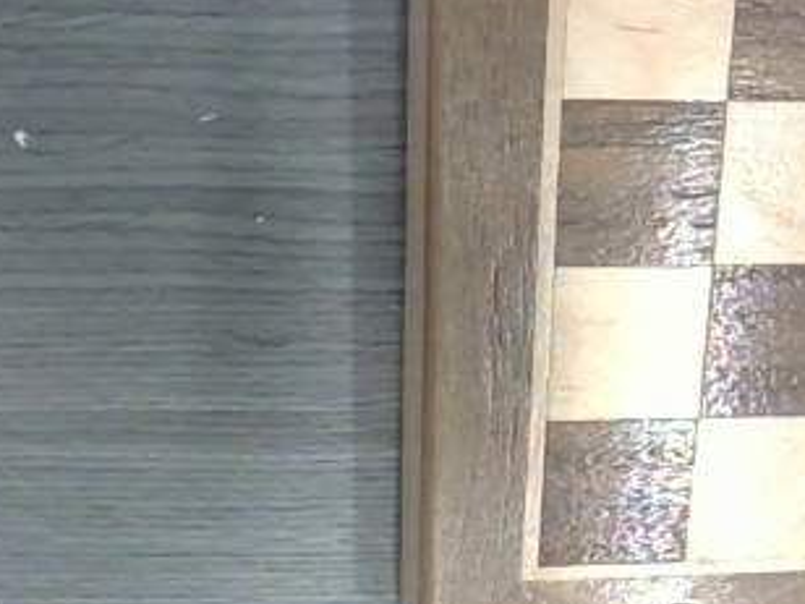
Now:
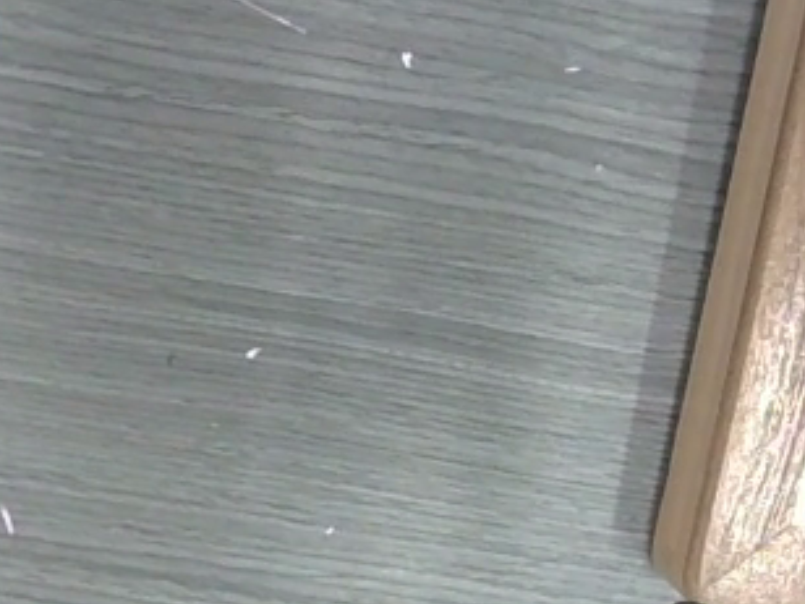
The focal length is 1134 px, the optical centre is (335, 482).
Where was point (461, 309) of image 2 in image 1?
[142, 397]
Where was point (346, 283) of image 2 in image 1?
[10, 390]
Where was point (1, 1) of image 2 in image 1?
out of view
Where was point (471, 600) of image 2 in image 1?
out of view
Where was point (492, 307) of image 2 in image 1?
[175, 388]
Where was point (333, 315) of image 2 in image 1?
[4, 426]
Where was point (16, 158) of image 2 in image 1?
out of view
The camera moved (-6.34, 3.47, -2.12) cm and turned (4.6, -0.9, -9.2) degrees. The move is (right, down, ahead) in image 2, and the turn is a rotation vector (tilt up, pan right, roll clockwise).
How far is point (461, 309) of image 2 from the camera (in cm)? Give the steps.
Match in image 1: (142, 397)
Lens distortion: small
Corrected for the turn = (142, 397) rotated by (-4.6, 0.9, 9.2) degrees = (170, 460)
Disparity in x = 170 − 461 = -291 px
Pixels from centre = 170 − 335 = -165 px
Depth = (focal length × move right − pixels from centre × move ahead) / disparity = (1134 × (-6.34) − (-165) × (-2.12)) / (-291) = (-7189.56 − 349.8) / (-291) = -7539.36 / (-291) = 25.9 cm
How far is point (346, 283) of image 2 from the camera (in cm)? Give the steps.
Match in image 1: (10, 390)
Lens distortion: small
Corrected for the turn = (10, 390) rotated by (-4.6, 0.9, 9.2) degrees = (42, 432)
Disparity in x = 42 − 346 = -304 px
Pixels from centre = 42 − 335 = -293 px
Depth = (focal length × move right − pixels from centre × move ahead) / disparity = (1134 × (-6.34) − (-293) × (-2.12)) / (-304) = (-7189.56 − 621.16) / (-304) = -7810.72 / (-304) = 25.7 cm
